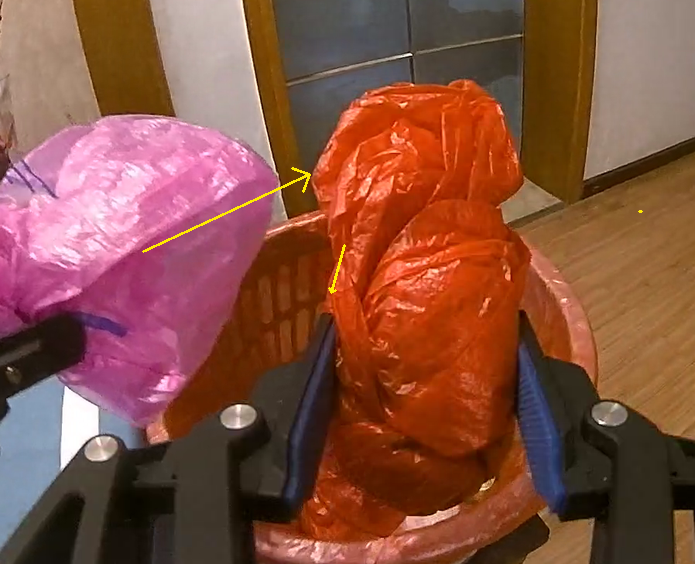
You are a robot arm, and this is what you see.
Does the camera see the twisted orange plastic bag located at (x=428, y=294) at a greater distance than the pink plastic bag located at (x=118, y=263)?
Nope
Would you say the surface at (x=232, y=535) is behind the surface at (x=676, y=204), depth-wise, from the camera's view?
Nope
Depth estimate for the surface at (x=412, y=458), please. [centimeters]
10 cm
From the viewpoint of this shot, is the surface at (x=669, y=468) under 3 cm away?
Nope
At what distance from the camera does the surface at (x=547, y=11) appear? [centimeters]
125 cm
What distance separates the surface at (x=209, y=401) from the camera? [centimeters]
33 cm
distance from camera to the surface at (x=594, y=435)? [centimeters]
7 cm
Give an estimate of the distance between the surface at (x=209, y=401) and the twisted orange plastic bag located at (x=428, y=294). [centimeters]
27 cm
